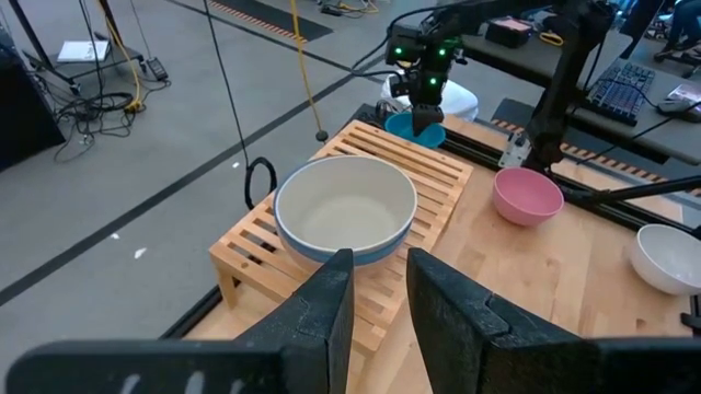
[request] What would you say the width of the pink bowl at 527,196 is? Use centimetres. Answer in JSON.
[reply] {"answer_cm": 15.1}
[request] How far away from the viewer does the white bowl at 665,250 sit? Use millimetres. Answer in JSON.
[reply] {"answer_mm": 713}
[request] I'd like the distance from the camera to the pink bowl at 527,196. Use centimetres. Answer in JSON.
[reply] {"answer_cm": 80.9}
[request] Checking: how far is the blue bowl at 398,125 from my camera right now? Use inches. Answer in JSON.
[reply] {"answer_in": 37.3}
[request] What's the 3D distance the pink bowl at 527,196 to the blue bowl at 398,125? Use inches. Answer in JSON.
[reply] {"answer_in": 14.4}
